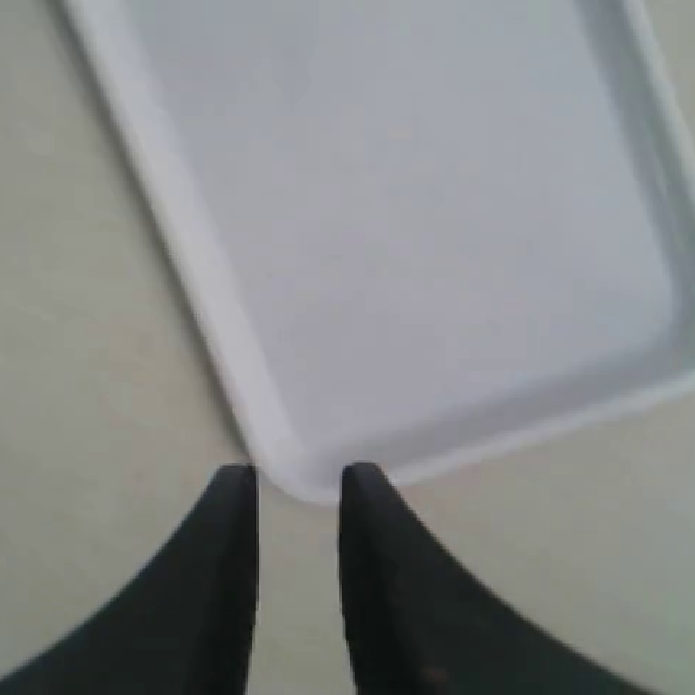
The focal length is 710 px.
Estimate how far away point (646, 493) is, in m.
0.289
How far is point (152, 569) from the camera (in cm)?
8.4
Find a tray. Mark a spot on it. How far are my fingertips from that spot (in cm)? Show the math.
Where the fingertips would meet: at (302, 519), depth ~ 12.0 cm
Tray: at (435, 210), depth ~ 28.5 cm
Ahead = object depth - fingertip depth = 28.5 - 12.0 = 16.5 cm
Right of the fingertips ~ 5.5 cm
Down from the fingertips ~ -7.7 cm
Total distance = sqrt(ahead**2 + right**2 + down**2) = sqrt(16.5**2 + 5.5**2 + (-7.7)**2) = 19.0 cm
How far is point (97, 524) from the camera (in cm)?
30.6
